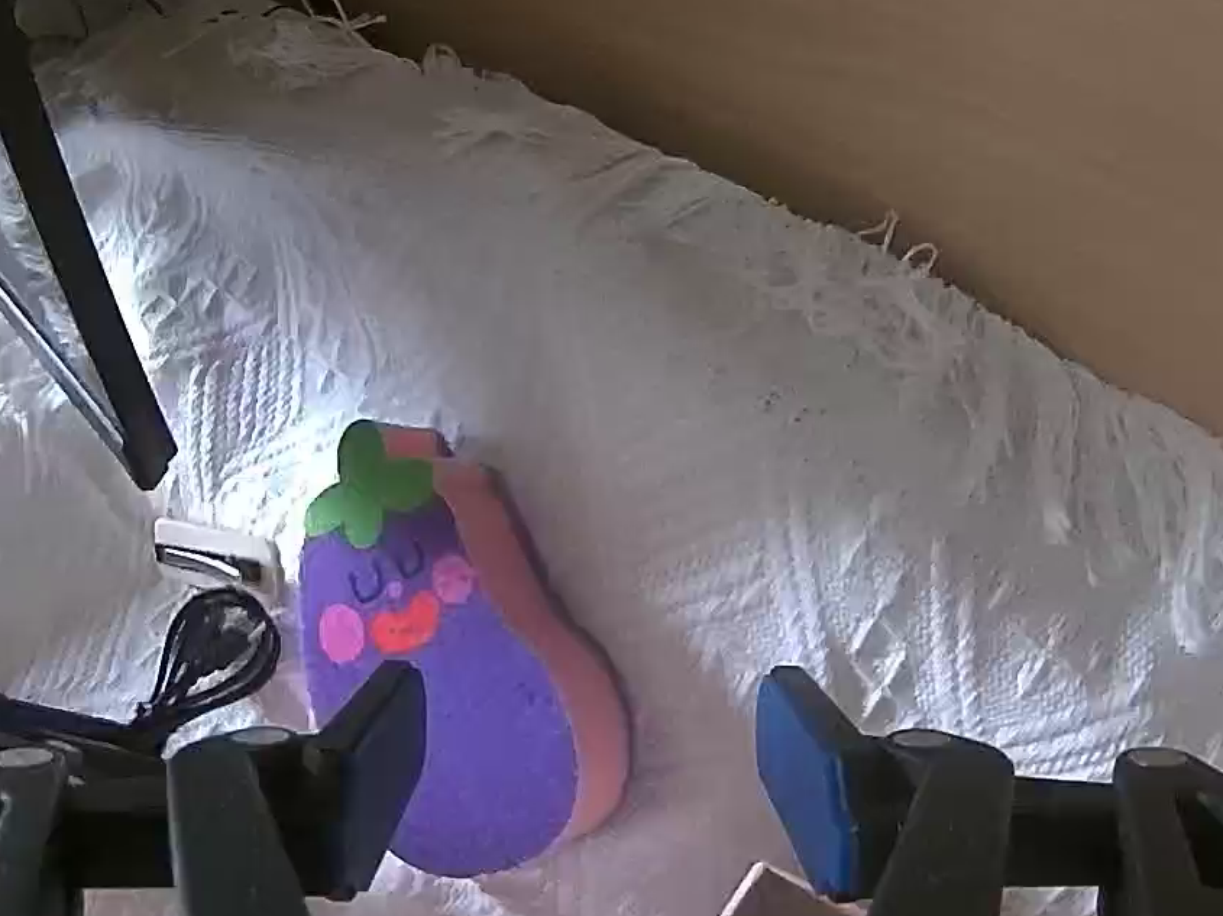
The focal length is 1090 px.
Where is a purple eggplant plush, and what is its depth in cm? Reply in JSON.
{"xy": [414, 563], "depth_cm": 24.4}
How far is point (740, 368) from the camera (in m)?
0.227
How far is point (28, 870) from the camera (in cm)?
6.8
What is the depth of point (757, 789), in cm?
23.5
